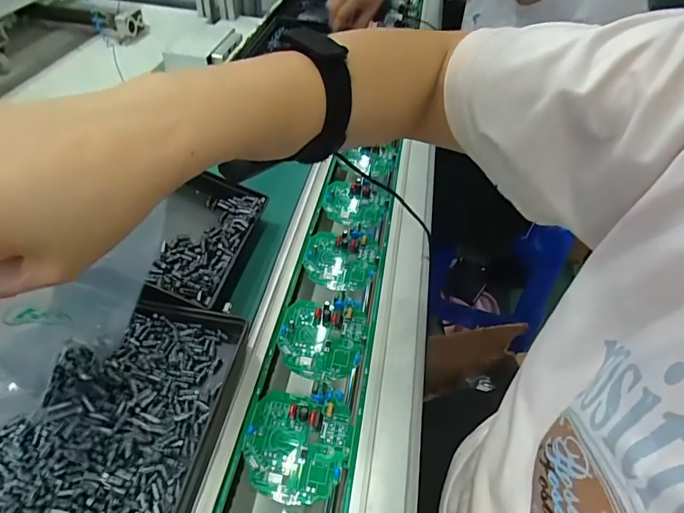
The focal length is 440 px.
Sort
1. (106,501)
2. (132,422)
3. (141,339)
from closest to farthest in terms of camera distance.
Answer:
1. (106,501)
2. (132,422)
3. (141,339)

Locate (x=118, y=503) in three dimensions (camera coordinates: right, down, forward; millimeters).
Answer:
(-148, 163, 291)

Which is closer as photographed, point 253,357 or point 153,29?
point 253,357

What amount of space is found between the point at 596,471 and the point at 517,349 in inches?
35.01

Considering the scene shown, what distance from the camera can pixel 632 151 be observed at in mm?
241

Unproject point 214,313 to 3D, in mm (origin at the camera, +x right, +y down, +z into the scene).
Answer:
(-112, 50, 387)

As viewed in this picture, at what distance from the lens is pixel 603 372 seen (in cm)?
25.9

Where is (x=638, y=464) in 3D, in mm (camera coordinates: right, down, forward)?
(143, 100, 213)

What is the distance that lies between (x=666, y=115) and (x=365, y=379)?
291mm

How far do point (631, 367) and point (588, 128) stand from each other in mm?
136

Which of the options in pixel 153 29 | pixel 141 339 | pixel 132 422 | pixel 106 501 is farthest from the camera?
pixel 153 29

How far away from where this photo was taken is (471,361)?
3.527 ft

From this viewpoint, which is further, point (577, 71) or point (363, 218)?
point (363, 218)

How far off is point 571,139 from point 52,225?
10.82 inches

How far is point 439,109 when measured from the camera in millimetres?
327

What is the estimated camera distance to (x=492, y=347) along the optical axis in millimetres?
1055

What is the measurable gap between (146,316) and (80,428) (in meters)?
0.108

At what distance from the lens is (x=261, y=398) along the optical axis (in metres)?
0.380

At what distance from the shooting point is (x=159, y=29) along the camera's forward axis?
109.1 centimetres

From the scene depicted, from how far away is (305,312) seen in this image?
1.463 ft

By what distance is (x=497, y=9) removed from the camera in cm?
75.9

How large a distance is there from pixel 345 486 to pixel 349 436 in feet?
0.124
